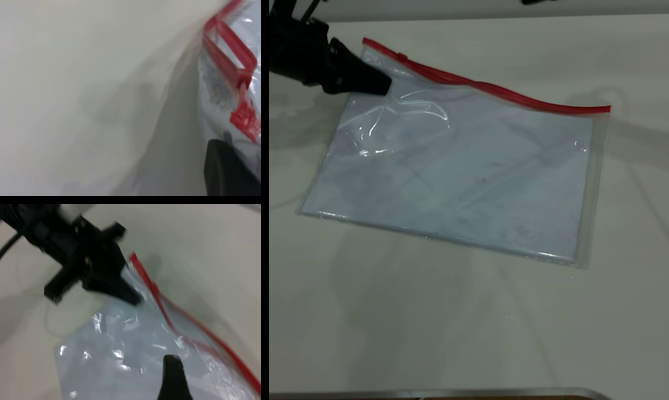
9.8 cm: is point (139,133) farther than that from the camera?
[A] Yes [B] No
A
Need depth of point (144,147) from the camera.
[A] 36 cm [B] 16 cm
B
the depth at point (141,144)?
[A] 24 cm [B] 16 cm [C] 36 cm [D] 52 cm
B
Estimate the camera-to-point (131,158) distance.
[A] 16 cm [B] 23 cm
A
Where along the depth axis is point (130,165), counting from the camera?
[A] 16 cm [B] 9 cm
A
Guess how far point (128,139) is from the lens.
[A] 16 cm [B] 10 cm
A
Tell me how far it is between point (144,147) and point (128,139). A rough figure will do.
1 cm.
